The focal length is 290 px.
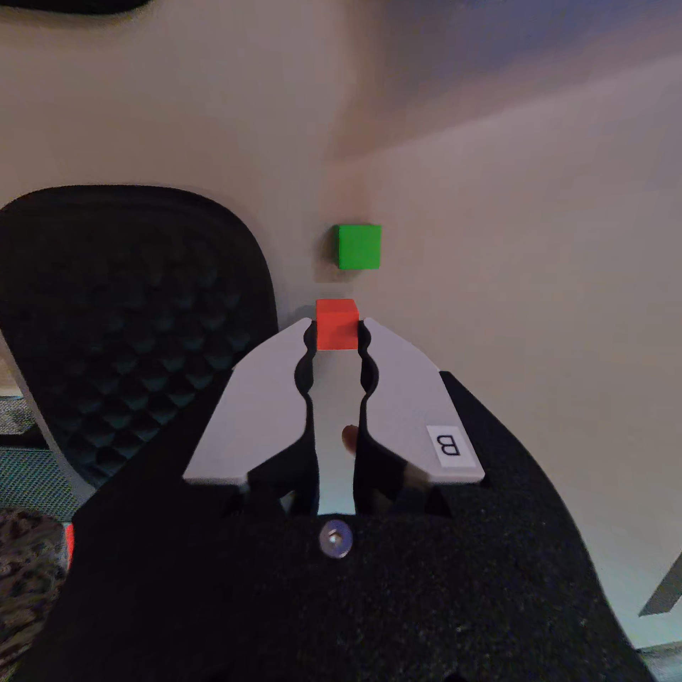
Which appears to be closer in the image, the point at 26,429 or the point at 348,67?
the point at 348,67

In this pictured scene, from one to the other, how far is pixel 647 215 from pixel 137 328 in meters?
0.29

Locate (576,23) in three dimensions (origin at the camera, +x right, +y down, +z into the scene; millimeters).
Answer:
(105, -142, 128)

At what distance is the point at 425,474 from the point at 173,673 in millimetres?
51

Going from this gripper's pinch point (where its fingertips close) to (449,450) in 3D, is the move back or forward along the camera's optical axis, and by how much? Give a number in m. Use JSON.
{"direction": "back", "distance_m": 0.074}

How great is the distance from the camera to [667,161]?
156mm

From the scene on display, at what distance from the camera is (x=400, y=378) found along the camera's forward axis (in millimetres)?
92

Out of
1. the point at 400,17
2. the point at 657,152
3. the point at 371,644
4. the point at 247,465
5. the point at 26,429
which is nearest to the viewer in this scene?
the point at 371,644

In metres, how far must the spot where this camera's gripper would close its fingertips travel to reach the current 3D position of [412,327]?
0.06

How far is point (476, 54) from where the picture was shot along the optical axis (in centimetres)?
12.9

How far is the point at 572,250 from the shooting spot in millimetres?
170

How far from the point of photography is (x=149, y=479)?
0.206 ft

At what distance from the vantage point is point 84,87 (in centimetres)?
11.8

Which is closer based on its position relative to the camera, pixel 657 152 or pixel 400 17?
pixel 400 17

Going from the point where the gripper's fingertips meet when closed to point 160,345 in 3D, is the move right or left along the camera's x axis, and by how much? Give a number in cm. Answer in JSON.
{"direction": "left", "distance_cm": 8.9}

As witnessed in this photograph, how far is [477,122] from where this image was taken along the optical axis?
5.47 inches

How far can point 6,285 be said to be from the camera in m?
0.13

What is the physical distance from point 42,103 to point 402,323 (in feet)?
0.63

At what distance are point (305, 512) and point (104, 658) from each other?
183 mm

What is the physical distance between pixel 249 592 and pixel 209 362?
0.401ft

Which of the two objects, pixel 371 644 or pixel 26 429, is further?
pixel 26 429

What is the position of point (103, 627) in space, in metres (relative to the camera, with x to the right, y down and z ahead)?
(-0.034, 0.040, 0.041)

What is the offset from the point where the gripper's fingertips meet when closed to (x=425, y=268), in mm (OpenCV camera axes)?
(50, -33, 20)

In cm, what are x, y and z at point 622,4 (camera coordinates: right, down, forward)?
(12.5, -14.9, 12.7)

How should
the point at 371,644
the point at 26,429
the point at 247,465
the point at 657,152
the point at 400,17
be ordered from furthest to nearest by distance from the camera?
the point at 26,429 > the point at 657,152 > the point at 400,17 > the point at 247,465 > the point at 371,644

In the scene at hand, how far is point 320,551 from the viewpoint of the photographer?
49 millimetres

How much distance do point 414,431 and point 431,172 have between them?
13.3 cm
